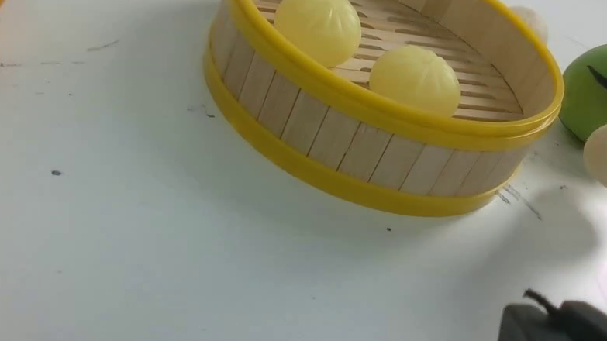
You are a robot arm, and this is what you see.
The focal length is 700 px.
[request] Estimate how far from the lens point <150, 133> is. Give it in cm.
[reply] Somewhere near 37.5 cm.
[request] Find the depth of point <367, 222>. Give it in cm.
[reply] Somewhere near 38.4 cm.
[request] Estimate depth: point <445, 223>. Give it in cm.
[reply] It's about 40.7 cm away.
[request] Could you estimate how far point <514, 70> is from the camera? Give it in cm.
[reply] Close to 49.2 cm.
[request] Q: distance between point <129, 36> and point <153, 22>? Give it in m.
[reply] Best guess: 0.029 m.
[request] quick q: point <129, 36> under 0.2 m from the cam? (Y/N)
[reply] N
